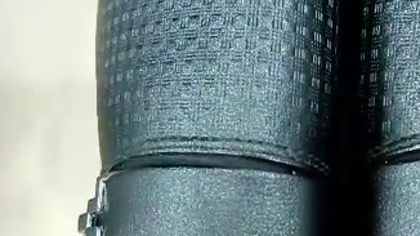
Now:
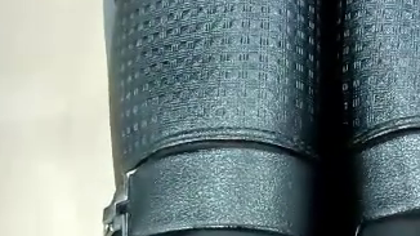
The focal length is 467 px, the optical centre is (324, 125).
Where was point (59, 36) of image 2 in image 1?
[62, 1]
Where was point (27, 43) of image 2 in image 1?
[27, 7]
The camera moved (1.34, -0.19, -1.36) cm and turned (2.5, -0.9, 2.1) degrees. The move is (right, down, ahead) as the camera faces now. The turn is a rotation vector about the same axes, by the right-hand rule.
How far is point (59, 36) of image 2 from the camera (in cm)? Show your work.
In image 1: (62, 1)
Lens distortion: too large to triangulate
Depth ~ 29.3 cm
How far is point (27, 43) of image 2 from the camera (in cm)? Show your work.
In image 1: (27, 7)
Lens distortion: too large to triangulate
Depth ~ 29.0 cm
